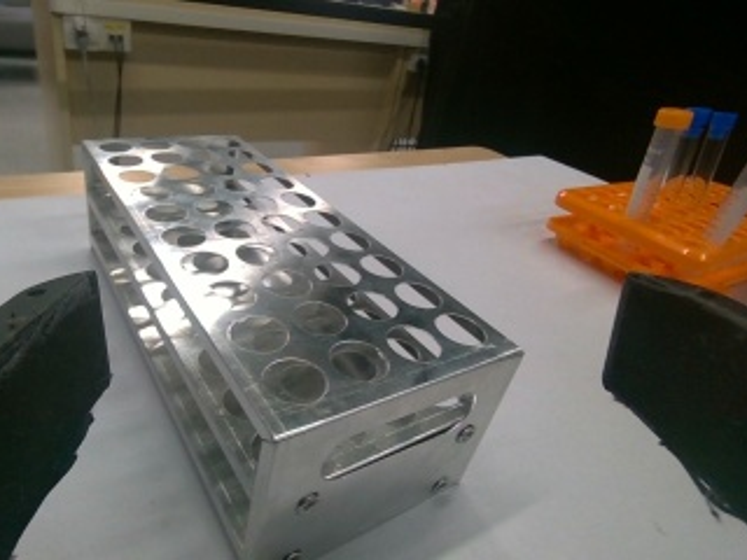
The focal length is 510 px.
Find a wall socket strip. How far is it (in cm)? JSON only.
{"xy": [82, 26], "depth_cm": 135.2}
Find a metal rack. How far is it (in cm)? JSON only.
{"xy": [332, 372], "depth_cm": 15.6}
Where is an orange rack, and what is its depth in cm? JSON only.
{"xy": [659, 246], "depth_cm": 36.4}
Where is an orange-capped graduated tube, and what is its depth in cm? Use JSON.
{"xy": [673, 120], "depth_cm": 35.2}
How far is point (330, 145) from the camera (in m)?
1.957
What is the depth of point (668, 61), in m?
1.080
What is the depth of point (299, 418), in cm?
13.9
